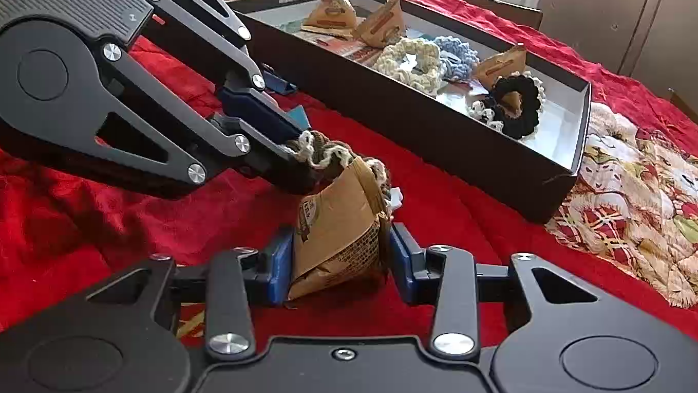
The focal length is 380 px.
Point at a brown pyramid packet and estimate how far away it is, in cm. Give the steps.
Location: (383, 28)
Edge pixels: (366, 44), (401, 10)
Span in the image = sqrt((401 - 366)^2 + (44 - 10)^2) = 49 px
Actual span: about 5.0 cm
Depth = focal length * actual span / span in the image = 380 * 5.0 / 49 = 38.8 cm
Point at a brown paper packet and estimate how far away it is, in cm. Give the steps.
Location: (340, 232)
Edge pixels: (296, 225), (388, 234)
Span in the image = sqrt((388 - 296)^2 + (234 - 225)^2) = 92 px
Actual span: about 3.2 cm
Depth = focal length * actual span / span in the image = 380 * 3.2 / 92 = 13.2 cm
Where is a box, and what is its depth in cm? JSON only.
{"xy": [529, 174], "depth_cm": 20.8}
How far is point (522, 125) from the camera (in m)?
0.270
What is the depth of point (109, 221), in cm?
15.8
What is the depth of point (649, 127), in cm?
38.0
